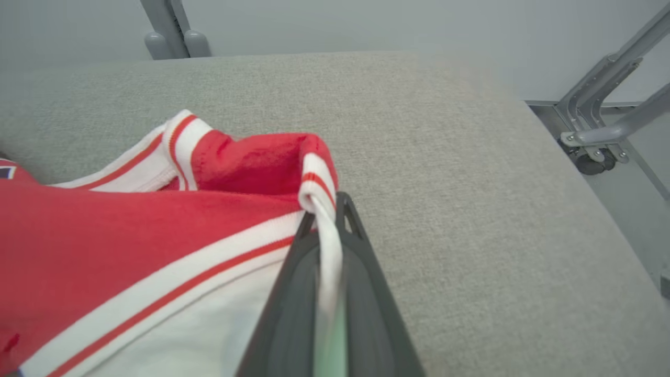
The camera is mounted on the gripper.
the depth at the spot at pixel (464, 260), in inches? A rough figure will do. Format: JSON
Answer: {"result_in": 6}
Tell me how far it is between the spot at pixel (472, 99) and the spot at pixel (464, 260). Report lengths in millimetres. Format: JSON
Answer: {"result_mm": 164}
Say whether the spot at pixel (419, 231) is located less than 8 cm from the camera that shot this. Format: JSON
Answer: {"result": false}
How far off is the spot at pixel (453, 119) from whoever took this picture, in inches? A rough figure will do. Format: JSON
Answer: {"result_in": 9}
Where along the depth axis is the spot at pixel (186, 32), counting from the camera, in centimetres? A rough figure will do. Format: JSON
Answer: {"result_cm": 46}
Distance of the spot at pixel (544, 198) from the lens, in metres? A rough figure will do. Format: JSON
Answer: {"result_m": 0.19}
